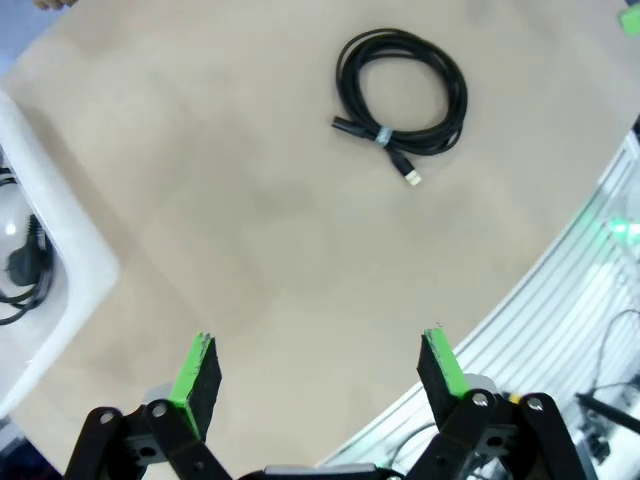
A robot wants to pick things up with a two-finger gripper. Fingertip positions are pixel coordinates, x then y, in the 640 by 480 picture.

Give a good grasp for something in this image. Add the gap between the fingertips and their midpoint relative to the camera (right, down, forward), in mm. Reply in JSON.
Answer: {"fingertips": [[351, 146], [375, 103]], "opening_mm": 52, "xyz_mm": [42, -117, 332]}

